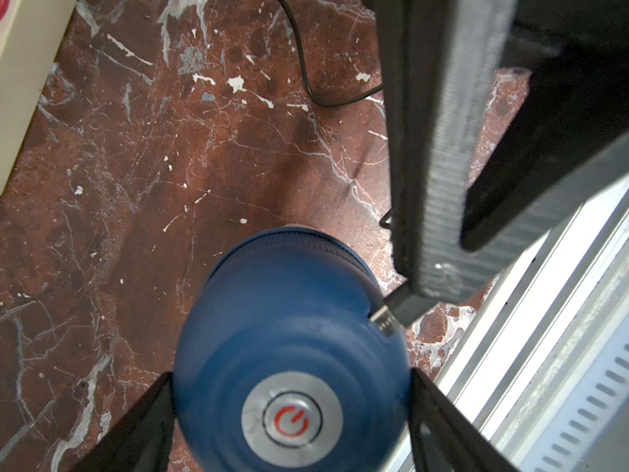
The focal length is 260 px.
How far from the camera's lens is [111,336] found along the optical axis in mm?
182

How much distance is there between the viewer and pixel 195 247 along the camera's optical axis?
0.18 meters

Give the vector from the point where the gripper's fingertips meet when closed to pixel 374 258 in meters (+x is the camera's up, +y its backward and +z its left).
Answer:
(0.035, -0.097, -0.051)

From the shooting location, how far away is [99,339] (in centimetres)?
18.1

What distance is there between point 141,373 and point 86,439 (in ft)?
0.24

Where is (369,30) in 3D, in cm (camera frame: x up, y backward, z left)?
(12.0, -17.0, -3.4)

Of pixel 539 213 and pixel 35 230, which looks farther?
pixel 35 230

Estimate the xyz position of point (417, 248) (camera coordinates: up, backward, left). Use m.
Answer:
(-0.003, -0.068, -0.025)

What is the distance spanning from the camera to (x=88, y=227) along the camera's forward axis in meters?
0.17

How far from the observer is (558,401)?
219 mm

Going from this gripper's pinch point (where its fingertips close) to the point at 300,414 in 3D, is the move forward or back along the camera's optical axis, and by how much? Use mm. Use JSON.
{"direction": "back", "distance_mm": 19}

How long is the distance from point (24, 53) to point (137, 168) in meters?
0.08

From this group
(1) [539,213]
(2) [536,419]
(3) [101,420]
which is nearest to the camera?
(1) [539,213]

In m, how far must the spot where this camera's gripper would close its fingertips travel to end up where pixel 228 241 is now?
0.11

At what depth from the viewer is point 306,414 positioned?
0.08 m

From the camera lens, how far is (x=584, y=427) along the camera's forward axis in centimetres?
22.5

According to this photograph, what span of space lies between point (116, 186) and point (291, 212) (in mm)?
121

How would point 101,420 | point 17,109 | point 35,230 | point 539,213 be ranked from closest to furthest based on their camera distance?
point 539,213 < point 17,109 < point 35,230 < point 101,420

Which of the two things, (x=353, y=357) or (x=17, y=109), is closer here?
(x=353, y=357)

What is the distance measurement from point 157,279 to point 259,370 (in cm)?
14.3

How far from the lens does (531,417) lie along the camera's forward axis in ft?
0.72

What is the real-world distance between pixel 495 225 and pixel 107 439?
4.17 inches

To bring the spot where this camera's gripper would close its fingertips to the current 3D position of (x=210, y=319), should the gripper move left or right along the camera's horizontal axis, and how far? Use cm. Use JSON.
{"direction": "left", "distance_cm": 2.3}

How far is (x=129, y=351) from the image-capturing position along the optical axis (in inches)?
7.28

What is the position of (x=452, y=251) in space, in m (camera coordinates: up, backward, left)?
(-0.003, -0.067, -0.032)

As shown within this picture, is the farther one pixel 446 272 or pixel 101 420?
pixel 101 420
